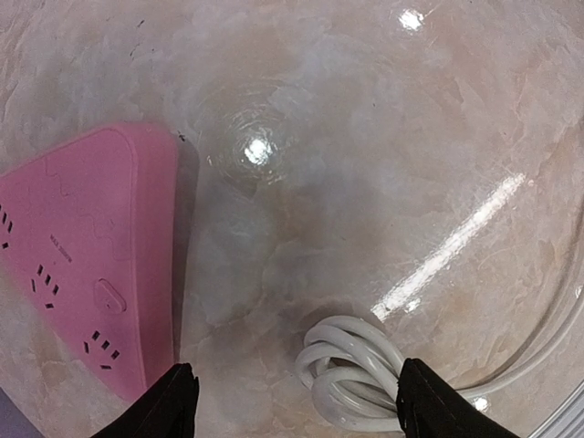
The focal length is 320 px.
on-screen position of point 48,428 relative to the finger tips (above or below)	below
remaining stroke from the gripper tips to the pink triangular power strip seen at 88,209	36 millimeters
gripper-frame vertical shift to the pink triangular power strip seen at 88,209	up by 43 millimeters
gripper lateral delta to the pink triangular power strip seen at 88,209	left by 80 millimeters
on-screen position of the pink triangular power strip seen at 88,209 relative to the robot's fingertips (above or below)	above
